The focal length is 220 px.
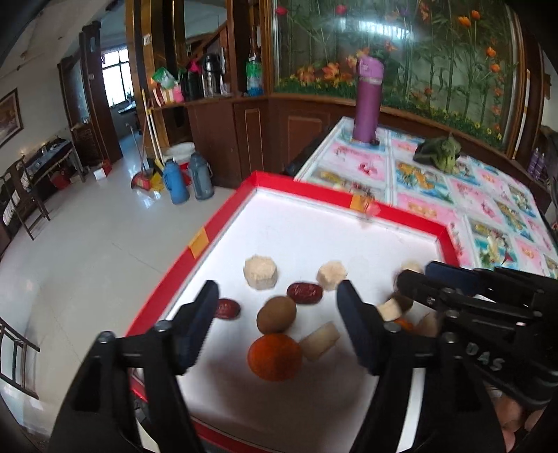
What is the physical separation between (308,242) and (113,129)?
364.4 centimetres

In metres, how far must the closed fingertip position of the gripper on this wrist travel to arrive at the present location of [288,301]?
0.03

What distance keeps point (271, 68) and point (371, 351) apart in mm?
1517

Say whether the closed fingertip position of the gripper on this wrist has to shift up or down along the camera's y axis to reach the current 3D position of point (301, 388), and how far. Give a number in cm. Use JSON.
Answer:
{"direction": "down", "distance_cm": 7.4}

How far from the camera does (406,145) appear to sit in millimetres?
480

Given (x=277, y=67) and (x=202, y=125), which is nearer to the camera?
(x=277, y=67)

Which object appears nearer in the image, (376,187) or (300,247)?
(300,247)

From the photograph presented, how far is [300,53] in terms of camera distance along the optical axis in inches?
40.21

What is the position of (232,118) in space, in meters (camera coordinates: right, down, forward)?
(-0.292, -0.731, 1.252)

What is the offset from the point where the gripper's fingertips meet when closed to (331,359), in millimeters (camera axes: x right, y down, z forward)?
(40, 60, 1)

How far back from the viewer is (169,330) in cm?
7.0

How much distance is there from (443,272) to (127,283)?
54.50 inches

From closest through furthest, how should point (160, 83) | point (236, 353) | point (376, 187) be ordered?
point (236, 353), point (376, 187), point (160, 83)

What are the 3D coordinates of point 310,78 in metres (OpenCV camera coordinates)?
(0.217, -0.962, 1.103)

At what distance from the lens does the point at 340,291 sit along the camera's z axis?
105 mm

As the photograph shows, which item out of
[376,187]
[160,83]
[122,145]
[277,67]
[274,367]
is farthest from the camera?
[122,145]

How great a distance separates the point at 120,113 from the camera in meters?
2.82

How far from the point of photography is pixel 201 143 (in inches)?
58.48

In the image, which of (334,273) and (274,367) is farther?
(334,273)

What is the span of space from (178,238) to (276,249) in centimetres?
125.8

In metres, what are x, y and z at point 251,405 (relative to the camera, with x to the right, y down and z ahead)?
(-0.017, 0.118, 0.107)

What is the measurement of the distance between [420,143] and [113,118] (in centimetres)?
450.3

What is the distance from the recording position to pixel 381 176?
34.9 cm

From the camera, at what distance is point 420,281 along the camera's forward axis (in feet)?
0.37

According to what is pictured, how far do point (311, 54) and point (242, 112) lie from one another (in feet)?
1.98

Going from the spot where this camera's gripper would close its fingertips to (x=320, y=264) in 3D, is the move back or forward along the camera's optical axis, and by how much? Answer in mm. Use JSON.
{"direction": "forward", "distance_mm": 68}

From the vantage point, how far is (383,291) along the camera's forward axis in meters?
0.17
